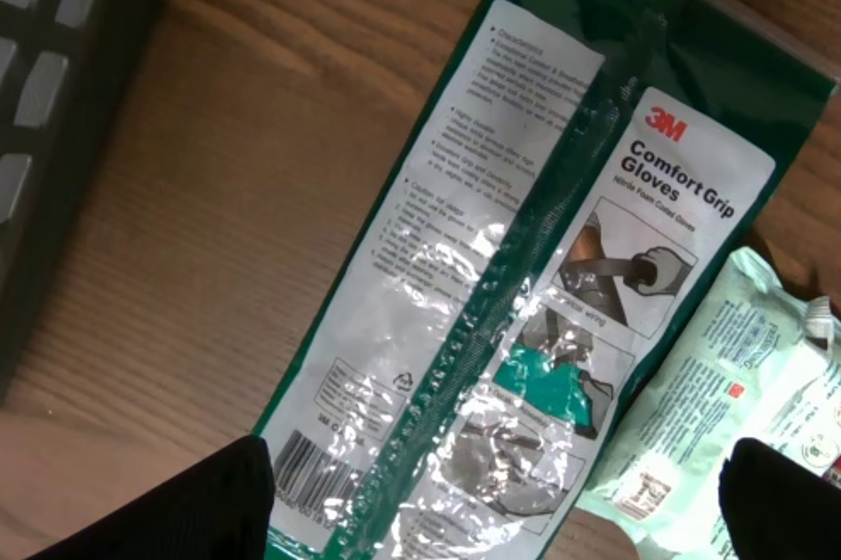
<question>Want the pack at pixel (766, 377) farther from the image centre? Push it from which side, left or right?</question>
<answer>left</answer>
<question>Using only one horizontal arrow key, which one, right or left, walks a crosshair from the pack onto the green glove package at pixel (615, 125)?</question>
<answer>left</answer>
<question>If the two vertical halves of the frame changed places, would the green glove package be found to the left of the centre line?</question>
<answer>yes</answer>
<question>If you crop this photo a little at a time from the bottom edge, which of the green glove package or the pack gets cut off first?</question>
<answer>the pack</answer>
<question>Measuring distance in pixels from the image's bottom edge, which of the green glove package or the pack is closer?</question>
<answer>the pack</answer>
